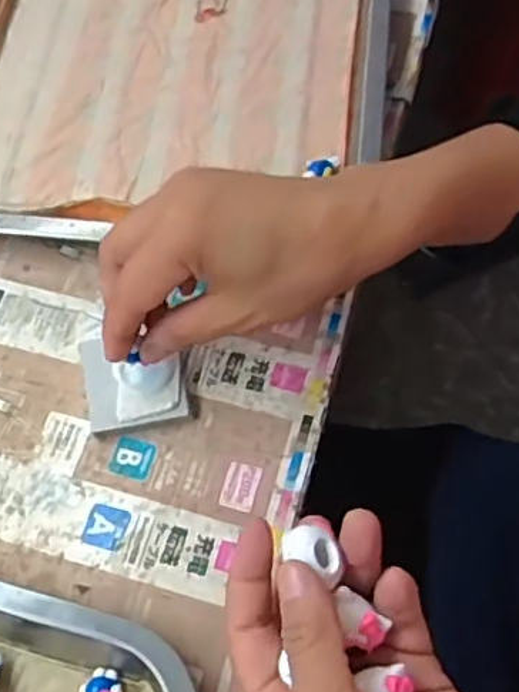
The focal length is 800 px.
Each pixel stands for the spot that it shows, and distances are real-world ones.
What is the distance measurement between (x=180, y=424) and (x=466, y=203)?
0.559 ft

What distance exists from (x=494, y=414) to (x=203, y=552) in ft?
2.798

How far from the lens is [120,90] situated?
0.494 meters

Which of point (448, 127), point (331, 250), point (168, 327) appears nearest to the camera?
point (331, 250)

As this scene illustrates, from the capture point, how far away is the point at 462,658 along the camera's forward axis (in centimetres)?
52.0

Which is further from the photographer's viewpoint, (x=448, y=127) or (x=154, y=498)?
(x=448, y=127)

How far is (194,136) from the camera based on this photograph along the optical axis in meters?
0.477

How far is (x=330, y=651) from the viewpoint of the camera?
0.278 metres

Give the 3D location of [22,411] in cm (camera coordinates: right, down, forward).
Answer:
(-12.0, 3.3, 40.1)

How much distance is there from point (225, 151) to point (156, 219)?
0.162 metres

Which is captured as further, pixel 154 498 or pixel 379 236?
pixel 154 498

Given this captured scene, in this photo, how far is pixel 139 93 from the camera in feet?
1.614

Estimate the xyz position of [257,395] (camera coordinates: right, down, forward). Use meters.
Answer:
(-0.001, 0.025, 0.405)

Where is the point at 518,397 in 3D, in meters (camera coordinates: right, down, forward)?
(0.366, 0.073, 1.147)

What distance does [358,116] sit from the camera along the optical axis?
45.9 centimetres

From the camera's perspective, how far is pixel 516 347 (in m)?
1.179

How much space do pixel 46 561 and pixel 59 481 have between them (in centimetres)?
3.8

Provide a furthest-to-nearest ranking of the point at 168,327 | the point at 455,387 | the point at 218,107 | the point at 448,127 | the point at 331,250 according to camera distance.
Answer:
the point at 448,127
the point at 455,387
the point at 218,107
the point at 168,327
the point at 331,250

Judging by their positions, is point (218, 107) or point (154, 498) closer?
point (154, 498)

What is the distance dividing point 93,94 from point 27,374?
0.188 metres

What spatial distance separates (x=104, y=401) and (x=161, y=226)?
111 mm

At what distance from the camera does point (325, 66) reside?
0.498 meters

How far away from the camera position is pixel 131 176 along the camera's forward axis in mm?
464
